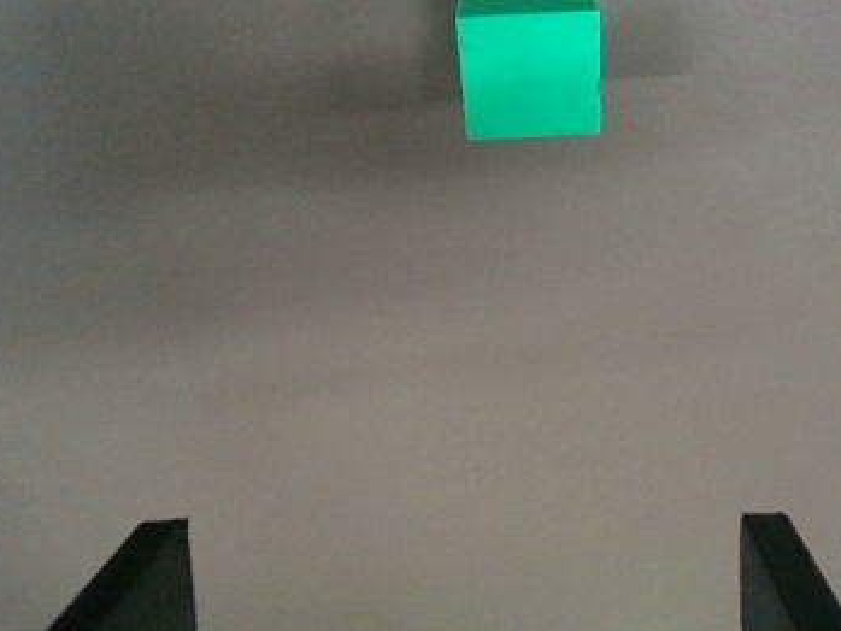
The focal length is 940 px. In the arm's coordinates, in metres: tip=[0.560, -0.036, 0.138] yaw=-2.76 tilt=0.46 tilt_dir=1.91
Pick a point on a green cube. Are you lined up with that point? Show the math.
Green cube: pixel (531, 22)
Going straight down, the gripper lands at: (494, 140)
Gap right in the picture: about 0.011 m
Gap up in the picture: about 0.052 m
Picture right, in the arm's axes = (cos(yaw), sin(yaw)) = (cos(-2.76), sin(-2.76)) = (-0.928, -0.372)
Picture up, in the arm's axes = (-sin(yaw), cos(yaw)) = (0.372, -0.928)
Move = gap right * picture right + gap up * picture up = 0.011 * (-0.928, -0.372) + 0.052 * (0.372, -0.928) = (0.009, -0.052) m
Target = tip + move = (0.560, -0.036) + (0.009, -0.052) = (0.569, -0.088) m
Length of the move = sqrt(0.009^2 + (-0.052)^2) = 0.053 m
Lined up (within 0.02 m)? 0.053 >= 0.02, so no
